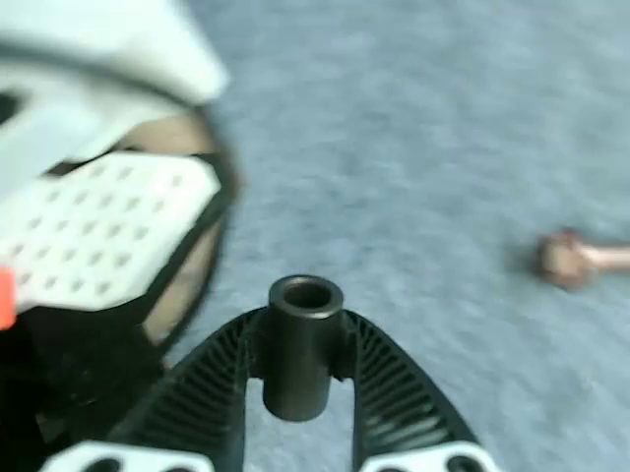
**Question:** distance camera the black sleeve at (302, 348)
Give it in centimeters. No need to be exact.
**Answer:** 11

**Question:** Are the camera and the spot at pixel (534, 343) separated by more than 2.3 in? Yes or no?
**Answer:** yes

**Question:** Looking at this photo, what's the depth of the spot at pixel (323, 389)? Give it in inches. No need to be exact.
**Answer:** 5

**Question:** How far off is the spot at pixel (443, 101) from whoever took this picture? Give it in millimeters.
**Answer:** 151

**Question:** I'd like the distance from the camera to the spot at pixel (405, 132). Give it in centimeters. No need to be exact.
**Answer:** 15

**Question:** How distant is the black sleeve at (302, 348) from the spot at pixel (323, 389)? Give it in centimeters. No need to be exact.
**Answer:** 2

